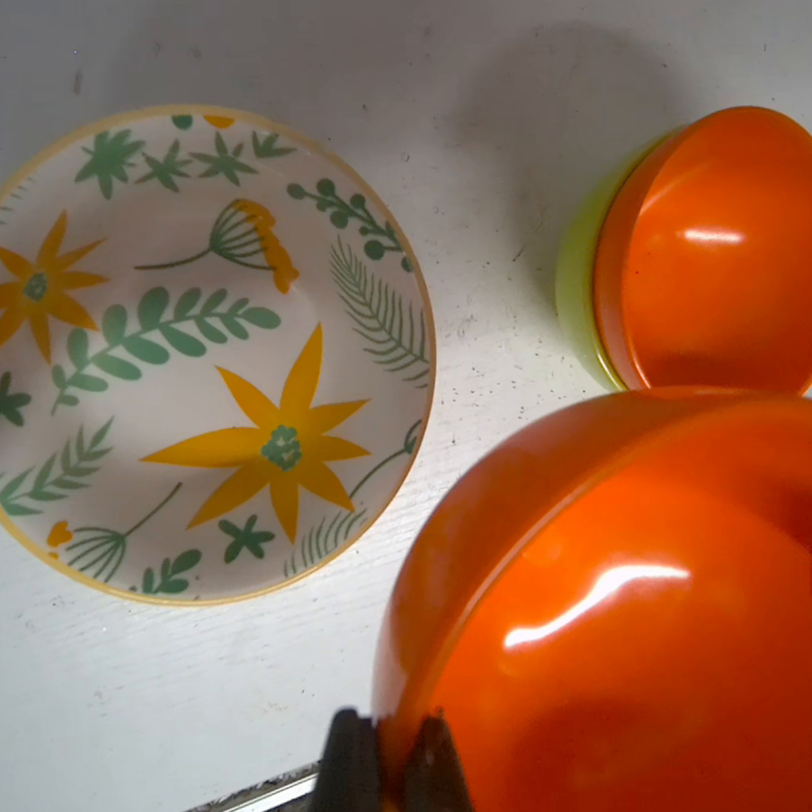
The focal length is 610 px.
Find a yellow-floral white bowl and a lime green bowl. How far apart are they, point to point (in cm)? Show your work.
Yellow-floral white bowl: at (186, 334), depth ≈ 19.6 cm
Lime green bowl: at (582, 323), depth ≈ 24.4 cm
Difference in the image plane ≈ 14.3 cm
Depth difference = 24.4 - 19.6 = 4.8 cm
Straight-line distance = √(difference in the image plane² + depth difference²) = √(14.3² + 4.8²) = 15.1 cm
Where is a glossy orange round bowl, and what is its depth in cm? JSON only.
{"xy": [720, 273], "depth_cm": 26.8}
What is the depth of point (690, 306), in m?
0.27
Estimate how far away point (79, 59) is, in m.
0.21
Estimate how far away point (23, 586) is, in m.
0.23
